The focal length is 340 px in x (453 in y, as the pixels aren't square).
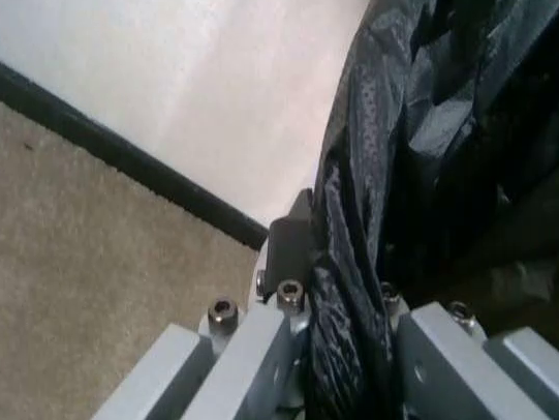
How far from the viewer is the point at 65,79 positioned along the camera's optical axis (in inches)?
16.04

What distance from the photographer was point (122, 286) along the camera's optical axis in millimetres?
453

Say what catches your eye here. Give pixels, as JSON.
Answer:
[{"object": "garbage bag", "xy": [456, 117]}]

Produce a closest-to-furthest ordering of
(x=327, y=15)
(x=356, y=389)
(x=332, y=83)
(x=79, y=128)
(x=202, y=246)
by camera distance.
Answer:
1. (x=356, y=389)
2. (x=327, y=15)
3. (x=332, y=83)
4. (x=79, y=128)
5. (x=202, y=246)

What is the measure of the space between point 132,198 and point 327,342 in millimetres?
474

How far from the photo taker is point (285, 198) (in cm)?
53.2

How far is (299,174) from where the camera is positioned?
1.614 ft

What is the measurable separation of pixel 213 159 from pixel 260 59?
152 millimetres

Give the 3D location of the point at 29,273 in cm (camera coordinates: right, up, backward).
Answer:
(-29.0, -5.5, -39.2)

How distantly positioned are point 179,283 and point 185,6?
0.972ft

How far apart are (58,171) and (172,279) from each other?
18.5 cm

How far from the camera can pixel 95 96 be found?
0.42 metres

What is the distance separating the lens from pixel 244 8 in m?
0.34

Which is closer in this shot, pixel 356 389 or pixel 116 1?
pixel 356 389

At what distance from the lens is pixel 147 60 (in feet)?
1.26

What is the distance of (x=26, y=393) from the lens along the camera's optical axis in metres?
0.36

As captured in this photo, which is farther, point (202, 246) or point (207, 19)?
point (202, 246)

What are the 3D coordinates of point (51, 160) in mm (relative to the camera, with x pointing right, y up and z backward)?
(-300, 48, -444)
